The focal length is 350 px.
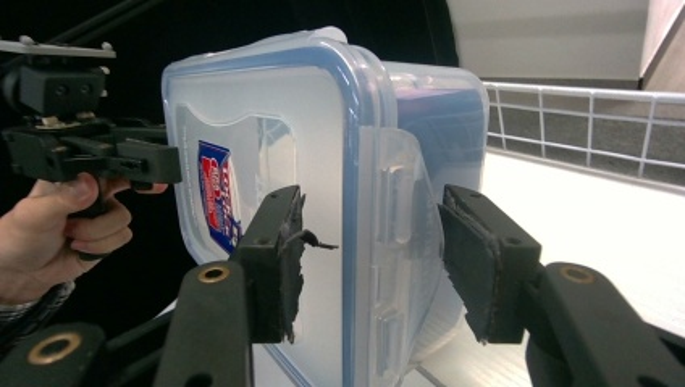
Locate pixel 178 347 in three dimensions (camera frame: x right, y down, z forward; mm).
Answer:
(-24, 23, 52)

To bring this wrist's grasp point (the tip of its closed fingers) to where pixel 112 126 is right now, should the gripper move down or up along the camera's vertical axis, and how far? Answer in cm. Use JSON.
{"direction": "up", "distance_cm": 5.9}

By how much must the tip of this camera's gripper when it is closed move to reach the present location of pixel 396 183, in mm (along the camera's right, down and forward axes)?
(6, -11, -17)

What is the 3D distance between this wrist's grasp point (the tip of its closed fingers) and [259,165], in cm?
7.8

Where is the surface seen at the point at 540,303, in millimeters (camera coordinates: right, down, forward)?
(38, 21, 66)

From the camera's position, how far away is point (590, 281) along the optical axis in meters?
0.07

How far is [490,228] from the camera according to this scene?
3.15 inches

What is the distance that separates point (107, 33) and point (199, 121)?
0.98 meters

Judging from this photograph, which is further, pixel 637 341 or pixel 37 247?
pixel 37 247

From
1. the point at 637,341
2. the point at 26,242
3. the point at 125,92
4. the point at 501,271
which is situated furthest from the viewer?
the point at 125,92

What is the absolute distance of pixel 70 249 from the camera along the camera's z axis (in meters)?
0.27

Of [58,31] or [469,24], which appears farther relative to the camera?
[469,24]

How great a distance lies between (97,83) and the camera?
0.849 ft

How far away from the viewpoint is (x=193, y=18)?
1075 millimetres

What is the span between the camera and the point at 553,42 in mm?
1425

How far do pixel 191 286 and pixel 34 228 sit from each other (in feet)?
0.82

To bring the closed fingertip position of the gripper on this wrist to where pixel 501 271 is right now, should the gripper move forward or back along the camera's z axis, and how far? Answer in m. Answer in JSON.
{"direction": "back", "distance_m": 0.039}

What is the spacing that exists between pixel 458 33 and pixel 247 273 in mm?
1866

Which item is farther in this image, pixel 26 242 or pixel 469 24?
pixel 469 24

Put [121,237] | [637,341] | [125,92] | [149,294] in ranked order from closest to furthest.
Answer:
[637,341] < [121,237] < [125,92] < [149,294]

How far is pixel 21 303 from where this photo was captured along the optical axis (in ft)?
0.92

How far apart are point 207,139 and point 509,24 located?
5.447 ft

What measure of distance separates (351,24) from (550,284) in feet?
5.36

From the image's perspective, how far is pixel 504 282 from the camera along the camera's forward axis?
0.243 ft

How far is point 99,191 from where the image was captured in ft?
0.80

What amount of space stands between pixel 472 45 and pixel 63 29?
5.142ft

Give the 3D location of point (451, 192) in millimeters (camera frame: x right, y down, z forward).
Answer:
(32, -1, 102)
